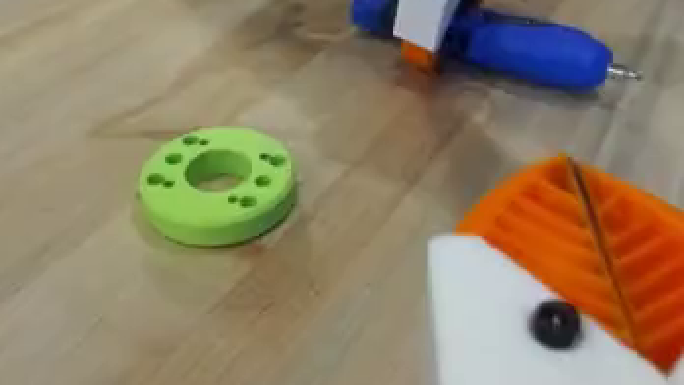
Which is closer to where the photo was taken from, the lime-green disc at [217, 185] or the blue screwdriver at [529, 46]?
the lime-green disc
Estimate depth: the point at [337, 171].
451 millimeters
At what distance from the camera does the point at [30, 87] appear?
521 millimeters
